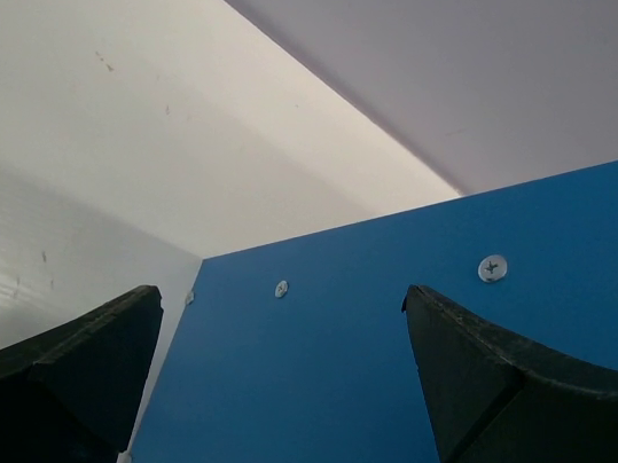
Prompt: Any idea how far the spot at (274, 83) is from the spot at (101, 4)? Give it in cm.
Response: 17.0 cm.

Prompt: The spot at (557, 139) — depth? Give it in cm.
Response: 48.9 cm.

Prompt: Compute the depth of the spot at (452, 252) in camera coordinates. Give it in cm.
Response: 17.6 cm.

